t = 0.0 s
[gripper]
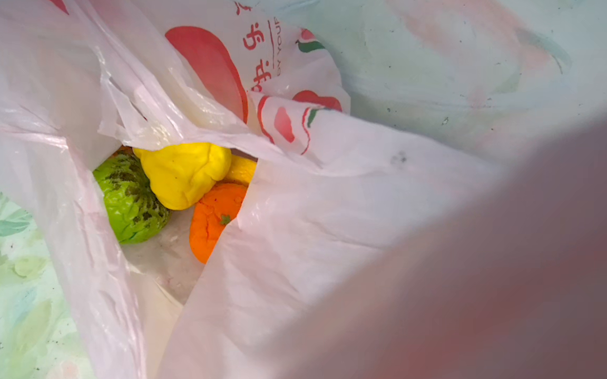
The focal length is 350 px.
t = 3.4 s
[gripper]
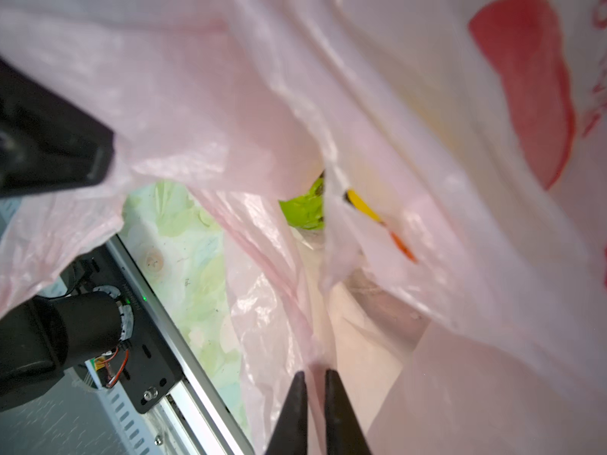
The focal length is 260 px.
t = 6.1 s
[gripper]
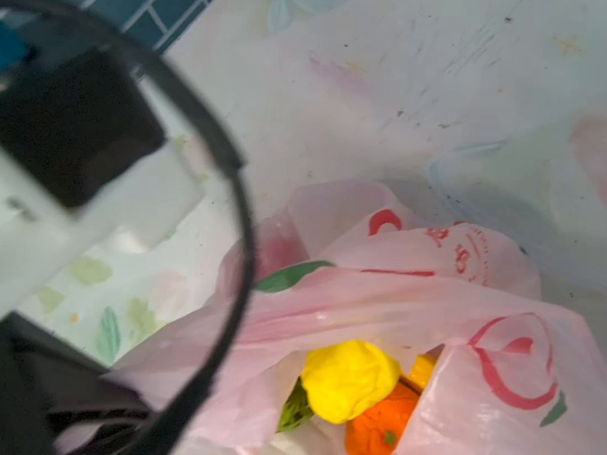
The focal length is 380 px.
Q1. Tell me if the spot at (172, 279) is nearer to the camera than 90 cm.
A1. Yes.

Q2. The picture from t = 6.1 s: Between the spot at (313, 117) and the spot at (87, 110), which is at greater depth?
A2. The spot at (313, 117).

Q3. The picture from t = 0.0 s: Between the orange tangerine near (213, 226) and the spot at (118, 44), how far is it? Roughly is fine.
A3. 15 cm.

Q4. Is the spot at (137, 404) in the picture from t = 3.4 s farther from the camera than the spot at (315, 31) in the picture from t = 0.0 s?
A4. No.

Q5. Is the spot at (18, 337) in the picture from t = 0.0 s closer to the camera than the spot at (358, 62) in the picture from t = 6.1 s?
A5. Yes.

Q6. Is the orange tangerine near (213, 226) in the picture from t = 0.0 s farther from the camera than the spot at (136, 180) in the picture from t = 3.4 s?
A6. Yes.

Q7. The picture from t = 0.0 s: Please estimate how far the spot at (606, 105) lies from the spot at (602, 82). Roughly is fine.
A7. 2 cm.

